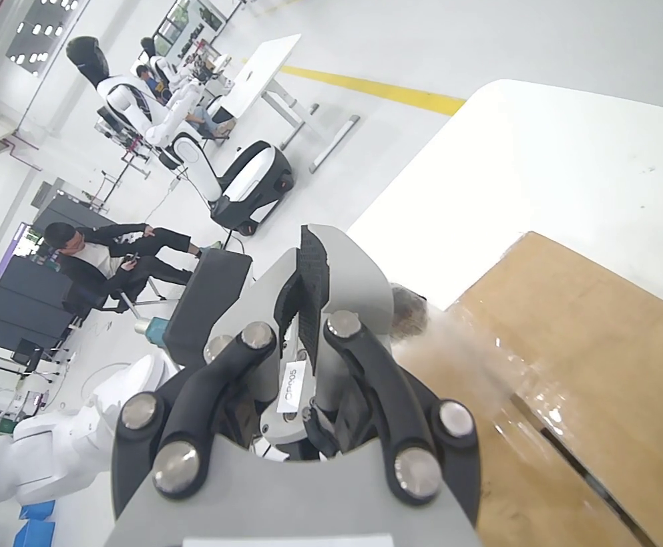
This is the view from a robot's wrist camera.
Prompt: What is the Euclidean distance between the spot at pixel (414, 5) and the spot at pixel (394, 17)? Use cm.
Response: Approx. 18 cm.

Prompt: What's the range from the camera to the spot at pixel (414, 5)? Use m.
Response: Approx. 2.16 m.

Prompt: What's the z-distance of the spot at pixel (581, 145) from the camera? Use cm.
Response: Approx. 45 cm.

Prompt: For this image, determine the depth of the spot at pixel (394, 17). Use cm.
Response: Approx. 229 cm.

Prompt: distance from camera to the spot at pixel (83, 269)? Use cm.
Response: Approx. 194 cm.

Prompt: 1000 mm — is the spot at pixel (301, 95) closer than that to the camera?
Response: No.

